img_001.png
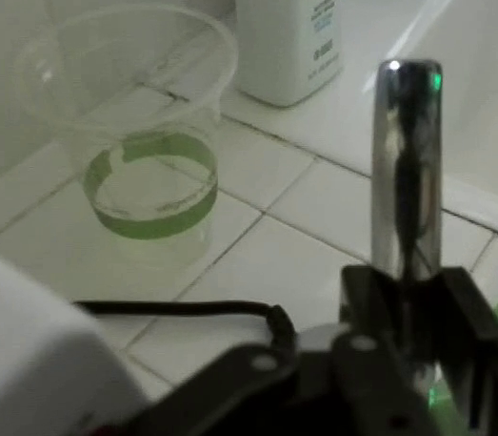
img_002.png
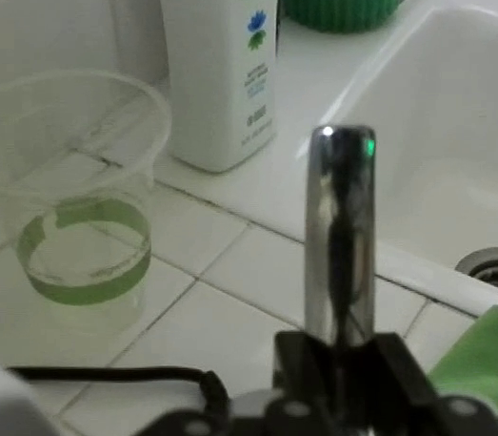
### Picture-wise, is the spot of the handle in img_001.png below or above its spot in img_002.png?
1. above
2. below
1

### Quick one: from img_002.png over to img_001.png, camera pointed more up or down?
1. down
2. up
1

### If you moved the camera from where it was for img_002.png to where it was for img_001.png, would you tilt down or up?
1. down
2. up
1

